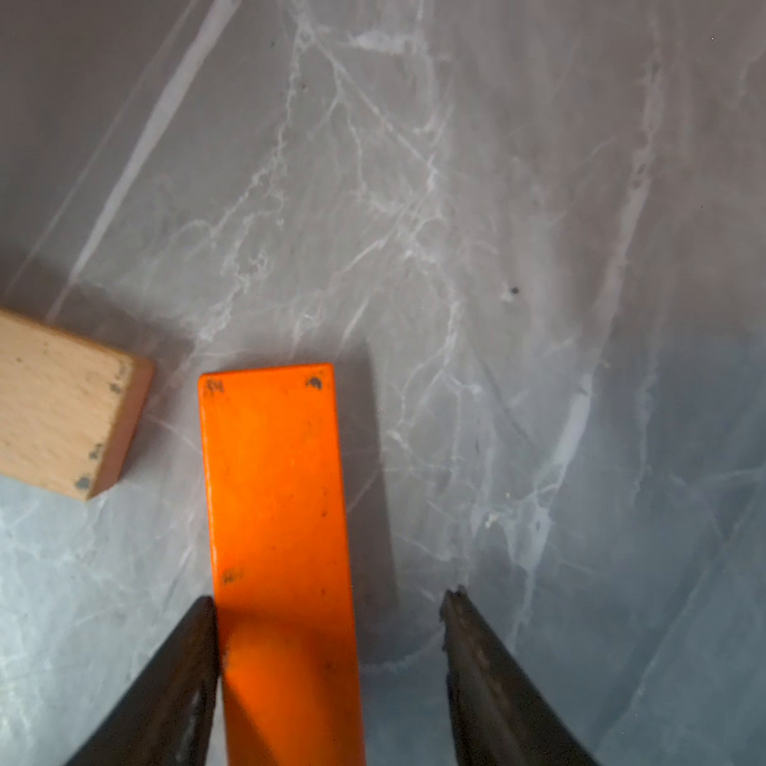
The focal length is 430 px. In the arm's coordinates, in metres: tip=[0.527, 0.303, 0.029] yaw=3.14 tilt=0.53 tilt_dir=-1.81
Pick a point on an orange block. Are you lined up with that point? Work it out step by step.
Orange block: at (277, 498)
Going straight down, the gripper lands at: (336, 619)
Offset right in the picture ≈ -0.013 m
Offset up in the picture ≈ 0.025 m
Picture right, in the arm's axes = (cos(yaw), sin(yaw)) = (cos(3.14), sin(3.14)) = (-1.000, 0.002)
Picture up, in the arm's axes = (-sin(yaw), cos(yaw)) = (-0.002, -1.000)
Move = offset right · picture right + offset up · picture up = -0.013 · (-1.000, 0.002) + 0.025 · (-0.002, -1.000) = (0.013, -0.025) m
Target = tip + move = (0.527, 0.303) + (0.013, -0.025) = (0.540, 0.278) m
Distance to move = √(0.013² + (-0.025)²) = 0.028 m
Lined up (within 0.02 m)? 0.028 ≥ 0.02, so no
